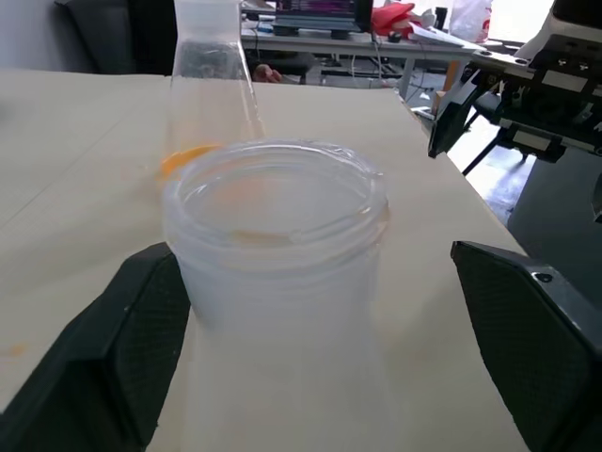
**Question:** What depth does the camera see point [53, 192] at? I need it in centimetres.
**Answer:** Roughly 31.6 centimetres from the viewpoint.

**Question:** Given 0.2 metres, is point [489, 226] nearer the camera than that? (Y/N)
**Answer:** N

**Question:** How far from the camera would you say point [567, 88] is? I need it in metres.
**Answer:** 0.203 metres.

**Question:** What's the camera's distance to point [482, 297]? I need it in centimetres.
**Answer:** I'd estimate 8.8 centimetres.

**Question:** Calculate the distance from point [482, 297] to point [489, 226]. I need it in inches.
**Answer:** Roughly 10.0 inches in a straight line.

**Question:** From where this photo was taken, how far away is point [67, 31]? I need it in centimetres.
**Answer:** 90.9 centimetres.

